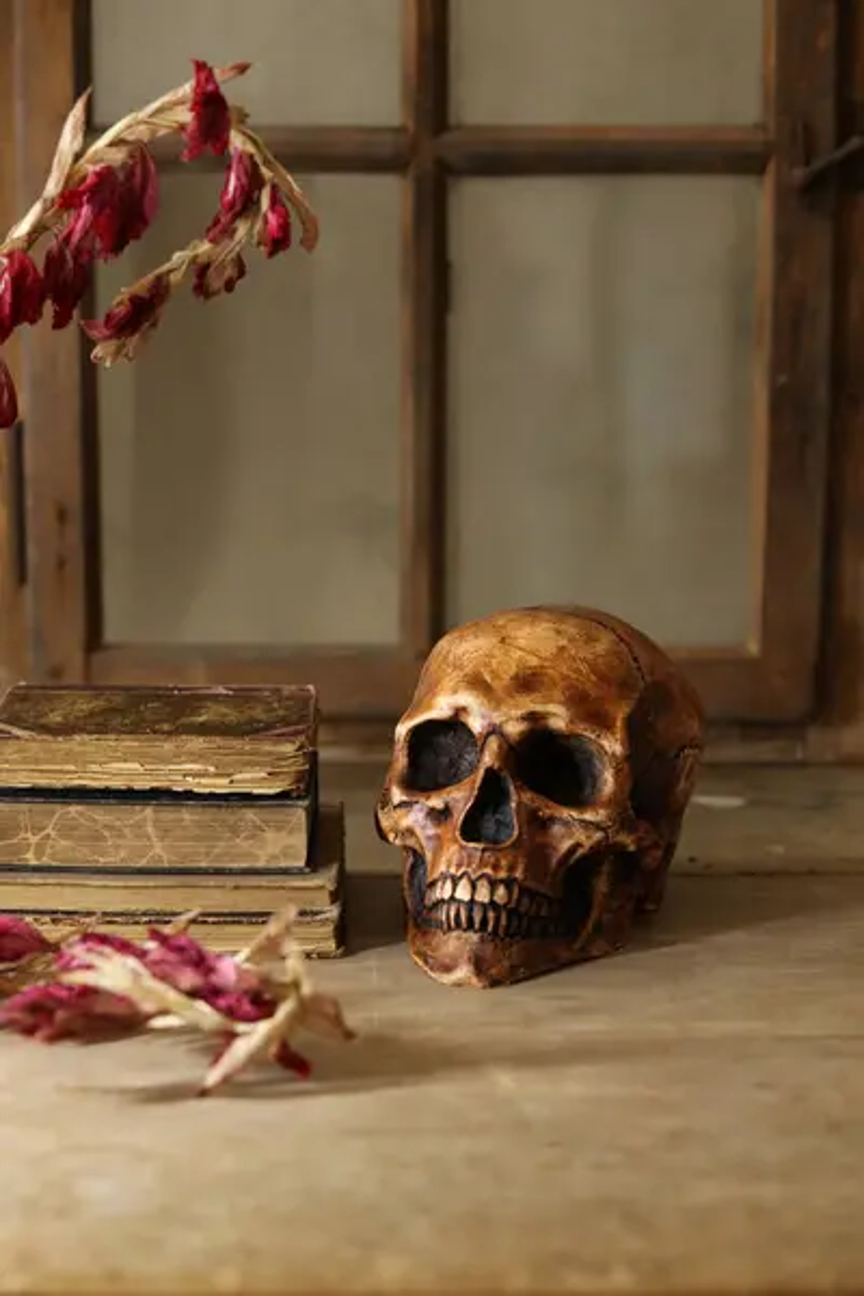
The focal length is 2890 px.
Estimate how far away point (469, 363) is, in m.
1.973
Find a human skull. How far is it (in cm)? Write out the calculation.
Location: (536, 793)
Edge pixels: (471, 983), (597, 612)
Size in pixels = sqrt((597 - 471)^2 + (983 - 612)^2) = 392 px
Actual size ≈ 20.7 cm
Distance from the camera = focal length * actual size / size in pixels = 2890 * 20.7 / 392 = 152.6 cm
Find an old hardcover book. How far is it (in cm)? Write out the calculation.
Location: (227, 929)
Edge pixels: (29, 916), (344, 934)
Size in pixels = sqrt((344 - 29)^2 + (934 - 916)^2) = 316 px
Actual size ≈ 16.7 cm
Distance from the camera = focal length * actual size / size in pixels = 2890 * 16.7 / 316 = 152.7 cm
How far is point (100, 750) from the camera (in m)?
1.502
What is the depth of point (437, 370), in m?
1.963
